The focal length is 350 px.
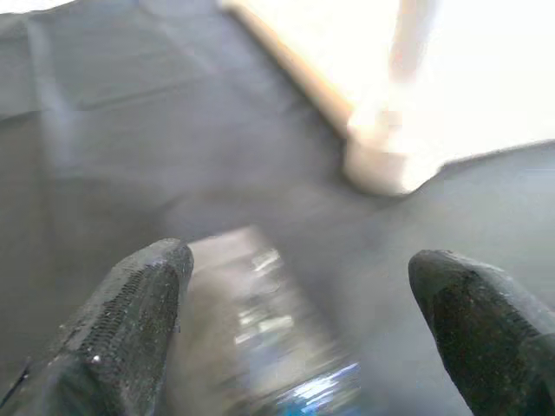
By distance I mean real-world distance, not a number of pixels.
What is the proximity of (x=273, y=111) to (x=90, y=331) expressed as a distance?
0.873ft

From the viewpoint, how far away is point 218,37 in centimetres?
43.7

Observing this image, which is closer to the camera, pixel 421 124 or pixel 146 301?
pixel 146 301

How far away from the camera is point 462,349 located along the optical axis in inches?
3.06

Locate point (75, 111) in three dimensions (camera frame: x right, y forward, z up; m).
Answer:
(-0.187, 0.326, 0.089)

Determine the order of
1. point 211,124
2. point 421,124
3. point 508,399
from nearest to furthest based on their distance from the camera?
1. point 508,399
2. point 421,124
3. point 211,124

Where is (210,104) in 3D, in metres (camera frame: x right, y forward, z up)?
(-0.063, 0.322, 0.094)

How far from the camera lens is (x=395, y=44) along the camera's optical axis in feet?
0.607

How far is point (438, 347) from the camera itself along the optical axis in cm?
8.8

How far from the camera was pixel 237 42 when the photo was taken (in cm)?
42.1

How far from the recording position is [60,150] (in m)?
0.283

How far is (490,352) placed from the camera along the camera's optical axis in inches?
2.71

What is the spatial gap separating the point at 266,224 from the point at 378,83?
0.346 feet

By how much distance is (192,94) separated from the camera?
337 mm

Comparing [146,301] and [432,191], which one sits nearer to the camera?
[146,301]

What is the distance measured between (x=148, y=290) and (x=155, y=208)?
16.2 cm

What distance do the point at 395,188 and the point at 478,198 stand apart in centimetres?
5.5

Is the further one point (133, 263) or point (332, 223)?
point (332, 223)

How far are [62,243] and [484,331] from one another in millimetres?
221

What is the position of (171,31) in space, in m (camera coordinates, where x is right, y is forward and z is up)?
(-0.141, 0.462, 0.230)

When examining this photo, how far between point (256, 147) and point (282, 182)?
4.6cm

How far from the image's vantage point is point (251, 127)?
28.8 cm

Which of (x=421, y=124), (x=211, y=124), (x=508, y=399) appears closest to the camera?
(x=508, y=399)
